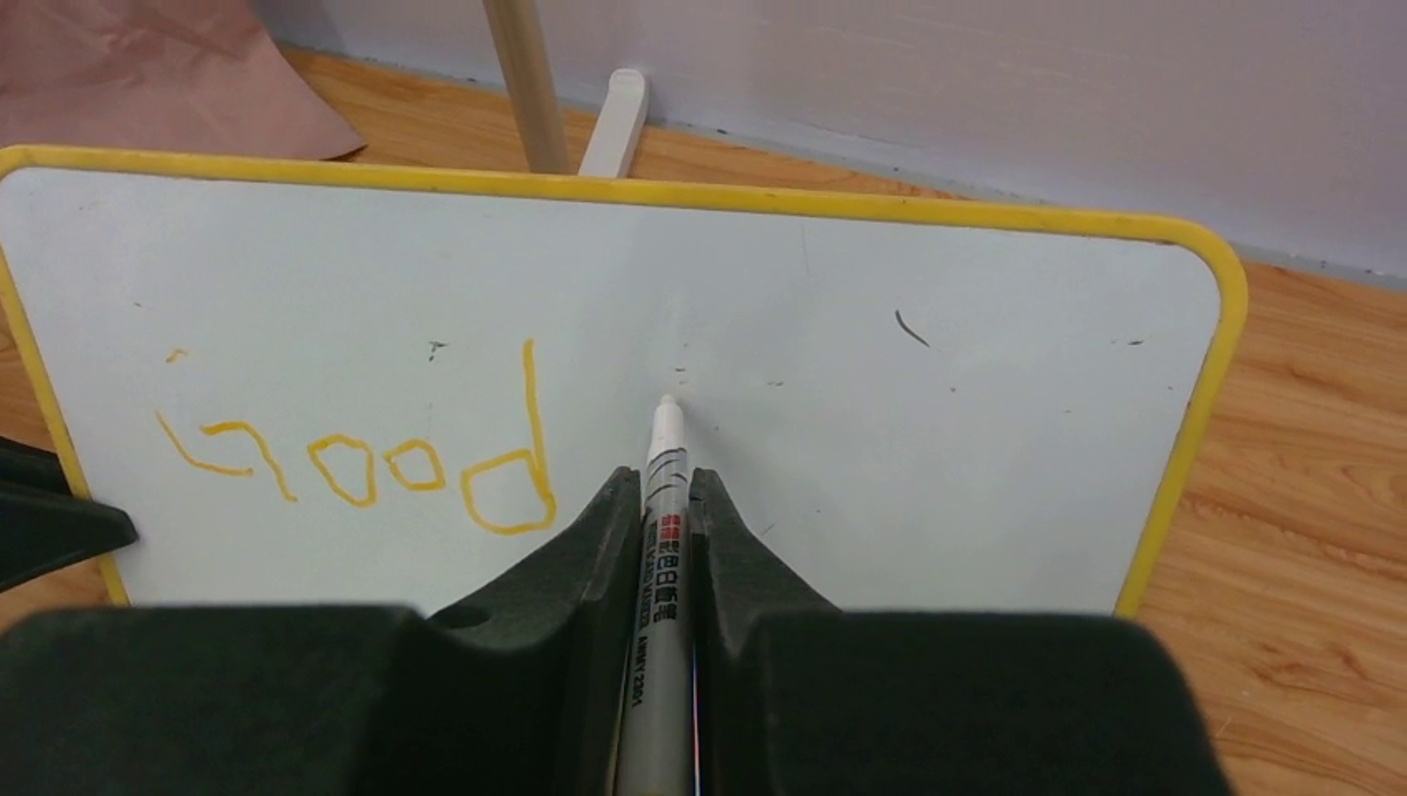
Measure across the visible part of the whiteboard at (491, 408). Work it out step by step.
Physical size: about 34.0 cm
Edges: (48, 382), (1171, 449)
Size in pixels = sqrt((1171 - 48)^2 + (449 - 382)^2) = 1125 px
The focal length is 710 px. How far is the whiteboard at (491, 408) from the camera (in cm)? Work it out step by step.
Distance = focal length * physical size / size in pixels = 710 * 34.0 / 1125 = 21.5 cm
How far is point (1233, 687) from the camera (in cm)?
34.4
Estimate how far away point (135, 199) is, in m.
0.20
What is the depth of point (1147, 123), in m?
0.46
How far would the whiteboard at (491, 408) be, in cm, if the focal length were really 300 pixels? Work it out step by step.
Distance = focal length * physical size / size in pixels = 300 * 34.0 / 1125 = 9.1 cm
